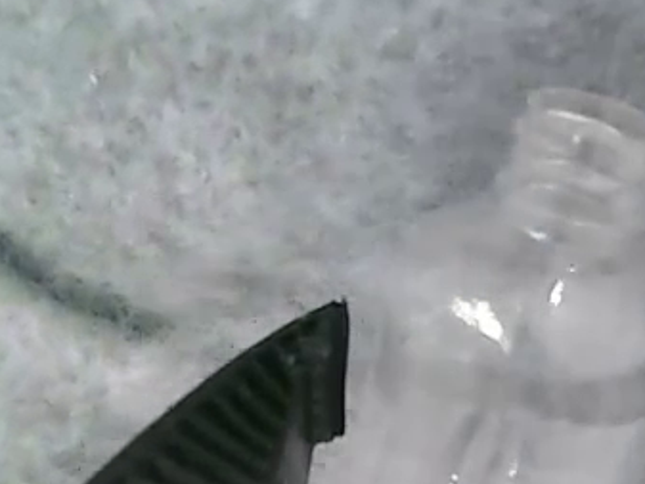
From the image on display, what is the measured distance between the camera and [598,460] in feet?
0.491

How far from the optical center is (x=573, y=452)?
0.485ft

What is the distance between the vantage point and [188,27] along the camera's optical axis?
128 mm

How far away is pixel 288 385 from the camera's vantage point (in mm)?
113

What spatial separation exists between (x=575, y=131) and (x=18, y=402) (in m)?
0.110

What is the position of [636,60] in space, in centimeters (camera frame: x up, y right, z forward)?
(2.7, 4.6, 12.1)

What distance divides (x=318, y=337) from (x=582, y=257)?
47 mm

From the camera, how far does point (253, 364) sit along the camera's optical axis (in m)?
0.117

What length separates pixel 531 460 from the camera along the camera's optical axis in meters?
0.149

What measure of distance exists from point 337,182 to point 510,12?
38mm

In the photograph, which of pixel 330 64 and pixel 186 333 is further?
pixel 186 333

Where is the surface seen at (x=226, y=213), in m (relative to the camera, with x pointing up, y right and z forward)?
(0.005, -0.015, 0.142)

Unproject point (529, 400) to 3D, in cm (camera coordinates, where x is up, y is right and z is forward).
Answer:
(-2.6, 3.4, 14.2)

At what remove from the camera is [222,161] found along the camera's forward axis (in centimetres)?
13.8

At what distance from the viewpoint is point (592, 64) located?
12.2 cm

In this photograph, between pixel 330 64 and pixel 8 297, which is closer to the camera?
pixel 330 64

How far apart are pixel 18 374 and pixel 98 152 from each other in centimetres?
4.7

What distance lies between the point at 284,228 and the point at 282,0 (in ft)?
0.122

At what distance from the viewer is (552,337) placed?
0.453ft

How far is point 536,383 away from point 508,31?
5.8cm
